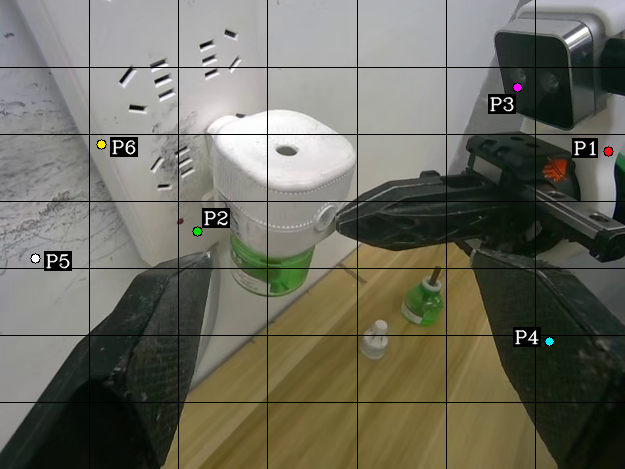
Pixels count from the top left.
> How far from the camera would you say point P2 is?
Close to 8 in.
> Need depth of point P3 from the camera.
It's about 6 in away.
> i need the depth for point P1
I'd say 6 in.
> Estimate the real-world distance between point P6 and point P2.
Straight line: 3 in.
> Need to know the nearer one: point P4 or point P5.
Pretty sure it's point P4.
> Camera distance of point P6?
Estimated at 5 in.
